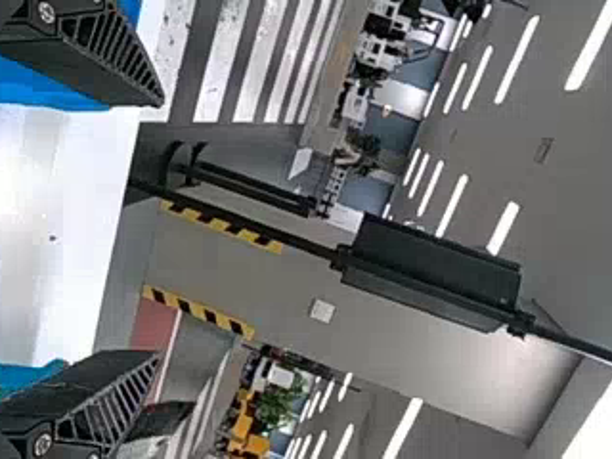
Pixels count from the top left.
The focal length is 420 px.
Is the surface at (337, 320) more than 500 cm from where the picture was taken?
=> no
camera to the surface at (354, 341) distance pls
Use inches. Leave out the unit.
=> 96.9
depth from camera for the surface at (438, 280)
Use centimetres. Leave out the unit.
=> 166.4
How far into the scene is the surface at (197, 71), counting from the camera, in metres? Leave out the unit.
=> 2.335
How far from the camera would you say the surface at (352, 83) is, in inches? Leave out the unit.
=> 322.3
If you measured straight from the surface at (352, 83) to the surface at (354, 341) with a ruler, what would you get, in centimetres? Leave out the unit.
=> 678.5
